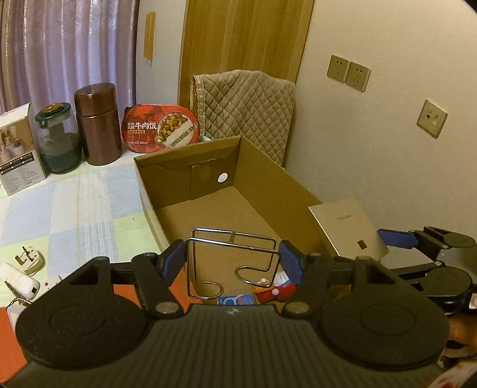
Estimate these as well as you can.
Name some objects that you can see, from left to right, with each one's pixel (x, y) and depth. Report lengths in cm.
1. glass jar: [60, 149], 42.2 cm
2. brown thermos: [97, 112], 43.2 cm
3. red food package: [145, 128], 54.1 cm
4. cardboard box: [228, 184], 50.7 cm
5. beige quilted cloth: [258, 106], 74.9 cm
6. red toy: [282, 288], 29.4 cm

